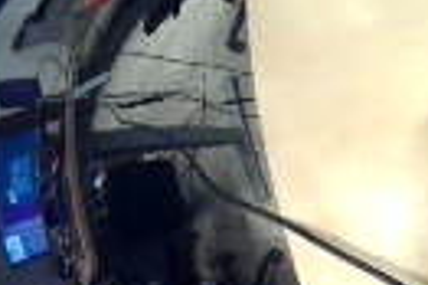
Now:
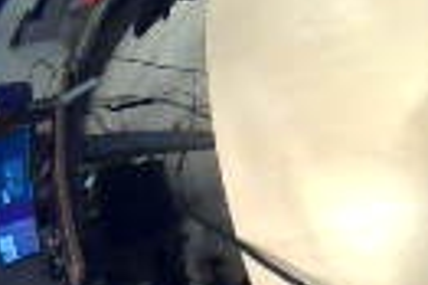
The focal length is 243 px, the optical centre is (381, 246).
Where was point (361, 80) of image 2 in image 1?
[423, 59]
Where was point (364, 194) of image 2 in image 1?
[426, 167]
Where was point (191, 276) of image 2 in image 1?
[201, 274]
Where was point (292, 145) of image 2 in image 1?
[351, 120]
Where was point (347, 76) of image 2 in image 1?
[410, 56]
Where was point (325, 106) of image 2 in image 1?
[387, 82]
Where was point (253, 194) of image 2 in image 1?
[304, 170]
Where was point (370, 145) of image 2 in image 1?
out of view
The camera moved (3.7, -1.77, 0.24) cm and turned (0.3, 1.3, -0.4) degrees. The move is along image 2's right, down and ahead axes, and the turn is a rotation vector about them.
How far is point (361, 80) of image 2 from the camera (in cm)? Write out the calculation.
Match in image 1: (423, 59)
Lens distortion: too large to triangulate
Depth ≈ 12.9 cm
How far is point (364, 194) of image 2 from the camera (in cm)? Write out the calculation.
Match in image 1: (426, 167)
Lens distortion: small
Corrected for the turn = (426, 167) rotated by (-0.3, -1.3, 0.4) degrees = (421, 169)
Parallax in x = 421 − 364 = 57 px
Pixels from centre = 421 − 381 = 40 px
Depth = (focal length × move right − pixels from centre × move ahead) ÷ parallax = (243 × 3.7 − 40 × 0.24) ÷ 57 = (899.1 − 9.6) ÷ 57 = 889.5 ÷ 57 = 15.6 cm
